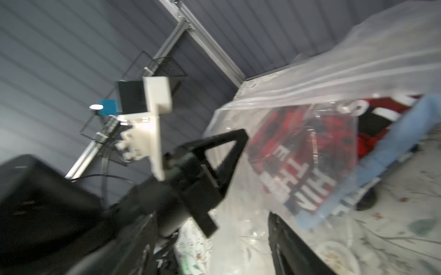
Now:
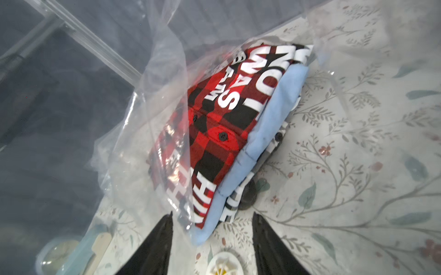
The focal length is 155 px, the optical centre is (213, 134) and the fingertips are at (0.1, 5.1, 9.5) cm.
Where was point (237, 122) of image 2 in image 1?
[363, 129]
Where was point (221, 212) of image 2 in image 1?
[335, 206]
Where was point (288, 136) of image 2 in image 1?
[412, 162]
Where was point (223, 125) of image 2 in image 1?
[347, 130]
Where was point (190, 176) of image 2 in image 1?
[304, 170]
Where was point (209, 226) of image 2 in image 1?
[320, 215]
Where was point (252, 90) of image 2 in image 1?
[386, 100]
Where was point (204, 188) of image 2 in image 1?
[322, 182]
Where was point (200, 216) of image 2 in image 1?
[314, 205]
